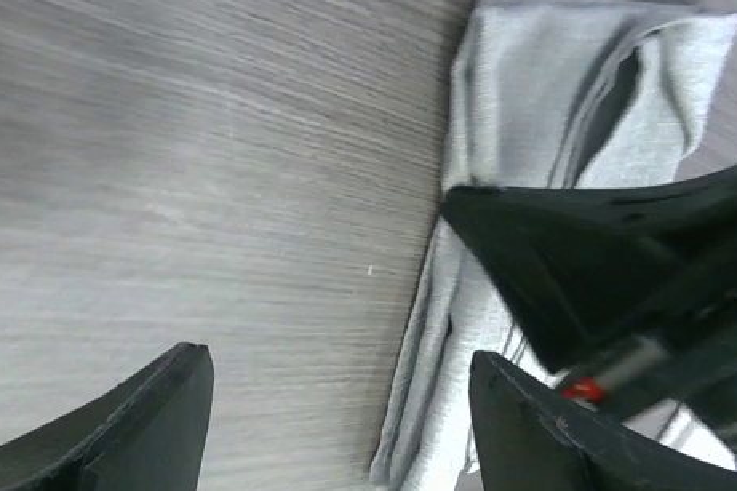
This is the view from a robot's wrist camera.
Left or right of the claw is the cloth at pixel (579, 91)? The cloth at pixel (579, 91) lies to the gripper's right.
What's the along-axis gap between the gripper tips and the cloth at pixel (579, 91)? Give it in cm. The remaining forward travel before the fingers are even with the cloth at pixel (579, 91) is 15 centimetres.
